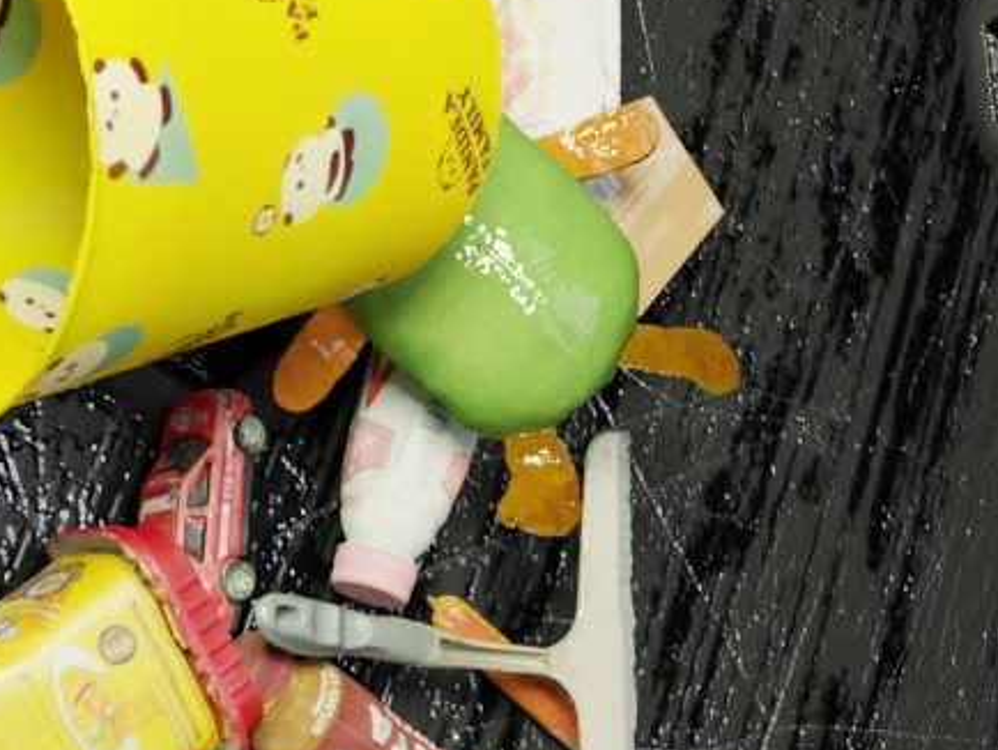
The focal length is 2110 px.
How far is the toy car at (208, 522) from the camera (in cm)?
97.9
